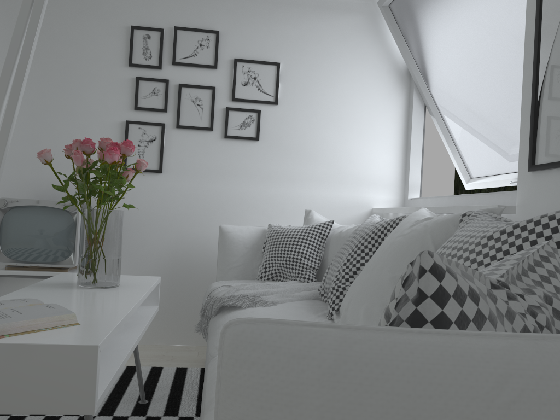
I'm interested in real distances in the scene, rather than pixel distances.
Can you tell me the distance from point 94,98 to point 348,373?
2.99 m

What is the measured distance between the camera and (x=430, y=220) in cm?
154

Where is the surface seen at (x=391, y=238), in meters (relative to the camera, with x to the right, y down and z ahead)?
(0.38, 0.10, 1.67)

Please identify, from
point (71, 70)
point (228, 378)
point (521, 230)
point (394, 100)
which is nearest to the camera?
point (228, 378)

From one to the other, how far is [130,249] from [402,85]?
6.66 ft

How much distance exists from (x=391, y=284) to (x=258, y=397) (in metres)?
1.19

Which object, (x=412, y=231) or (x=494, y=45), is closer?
(x=412, y=231)

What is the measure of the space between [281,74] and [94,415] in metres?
2.17

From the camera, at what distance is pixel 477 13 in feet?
7.61

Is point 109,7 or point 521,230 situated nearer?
point 521,230

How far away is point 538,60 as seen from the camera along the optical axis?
165 centimetres

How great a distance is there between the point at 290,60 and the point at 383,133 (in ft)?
2.49

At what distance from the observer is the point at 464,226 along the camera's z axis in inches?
51.2

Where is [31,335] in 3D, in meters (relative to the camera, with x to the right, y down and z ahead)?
(-0.60, 0.30, 1.17)

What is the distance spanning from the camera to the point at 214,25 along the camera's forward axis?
3.03 m

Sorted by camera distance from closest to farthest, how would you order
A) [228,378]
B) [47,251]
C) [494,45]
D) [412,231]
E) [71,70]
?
[228,378] → [412,231] → [494,45] → [47,251] → [71,70]

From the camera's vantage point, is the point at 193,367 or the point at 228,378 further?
the point at 193,367

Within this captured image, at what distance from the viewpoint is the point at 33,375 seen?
3.63ft

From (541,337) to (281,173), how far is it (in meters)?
2.78

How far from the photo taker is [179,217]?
9.84ft

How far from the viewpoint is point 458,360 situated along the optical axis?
0.30m

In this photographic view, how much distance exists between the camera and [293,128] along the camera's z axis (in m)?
3.09

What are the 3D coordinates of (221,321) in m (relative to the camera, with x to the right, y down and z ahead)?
(-0.23, 0.44, 1.90)
